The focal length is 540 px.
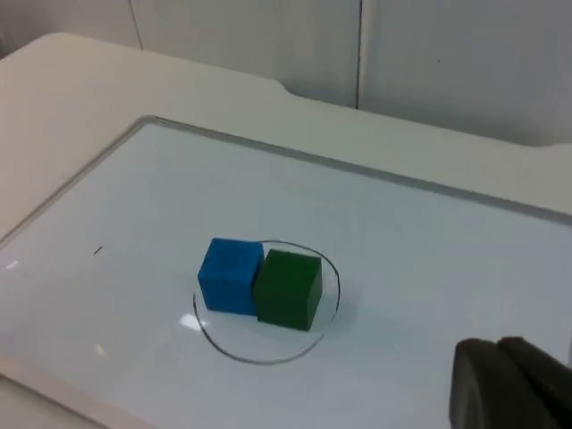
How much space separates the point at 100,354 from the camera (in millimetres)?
485

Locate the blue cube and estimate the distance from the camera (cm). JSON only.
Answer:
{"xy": [231, 276], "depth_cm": 47.0}

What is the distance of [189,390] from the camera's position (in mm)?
451

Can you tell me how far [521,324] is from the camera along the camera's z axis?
1.566ft

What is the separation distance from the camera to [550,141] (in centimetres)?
69.5

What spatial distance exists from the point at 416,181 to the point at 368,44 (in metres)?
0.22

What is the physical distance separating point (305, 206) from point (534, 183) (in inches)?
10.13

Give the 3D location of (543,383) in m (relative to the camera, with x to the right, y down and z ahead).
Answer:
(0.046, 0.027, 0.097)

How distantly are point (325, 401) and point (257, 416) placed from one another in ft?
0.18

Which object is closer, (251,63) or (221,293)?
(221,293)

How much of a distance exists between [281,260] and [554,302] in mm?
248

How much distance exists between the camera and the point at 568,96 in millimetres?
646

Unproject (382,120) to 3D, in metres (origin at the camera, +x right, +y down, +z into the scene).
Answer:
(0.130, -0.147, 0.729)

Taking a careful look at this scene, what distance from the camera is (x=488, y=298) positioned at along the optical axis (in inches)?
19.68

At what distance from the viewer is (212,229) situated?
23.27 inches

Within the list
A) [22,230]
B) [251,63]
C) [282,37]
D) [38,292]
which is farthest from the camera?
[251,63]

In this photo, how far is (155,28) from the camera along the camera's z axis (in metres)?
0.88

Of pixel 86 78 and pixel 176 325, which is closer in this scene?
pixel 176 325
